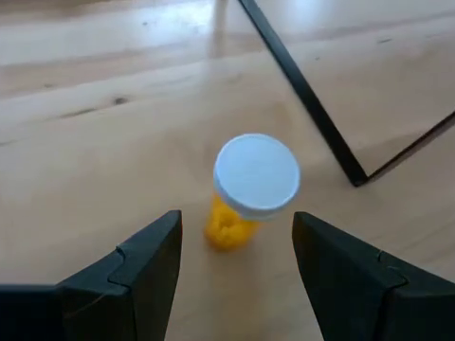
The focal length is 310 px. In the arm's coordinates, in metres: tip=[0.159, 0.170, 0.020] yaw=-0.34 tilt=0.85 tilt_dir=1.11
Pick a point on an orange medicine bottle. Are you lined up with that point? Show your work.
Orange medicine bottle: at (255, 185)
Going straight down, the gripper lands at: (243, 226)
Error right in the picture ≈ -0.002 m
Error up in the picture ≈ 0.003 m
Picture right, in the arm's axes = (cos(yaw), sin(yaw)) = (cos(-0.34), sin(-0.34)) = (0.943, -0.333)
Picture up, in the arm's axes = (-sin(yaw), cos(yaw)) = (0.333, 0.943)
Move = error right × picture right + error up × picture up = -0.002 × (0.943, -0.333) + 0.003 × (0.333, 0.943) = (-0.001, 0.003) m
Goal = tip + move = (0.159, 0.170) + (-0.001, 0.003) = (0.158, 0.173) m
Length of the move = √((-0.001)² + 0.003²) = 0.003 m
Lined up (within 0.02 m)? 0.003 < 0.02, so yes
